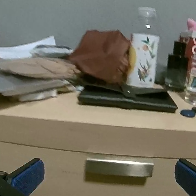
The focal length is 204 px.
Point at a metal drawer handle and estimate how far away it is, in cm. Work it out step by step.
Position in the image: (119, 168)
Endpoints: (85, 163), (153, 169)
Size in pixels = √((153 - 85)² + (169 - 163)²) = 68 px
Physical size ≈ 9.6 cm
Distance from the camera = focal length × physical size / size in pixels = 204 × 9.6 / 68 = 28.8 cm
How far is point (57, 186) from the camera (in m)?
0.314
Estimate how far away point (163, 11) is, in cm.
57.5
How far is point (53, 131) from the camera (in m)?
0.279
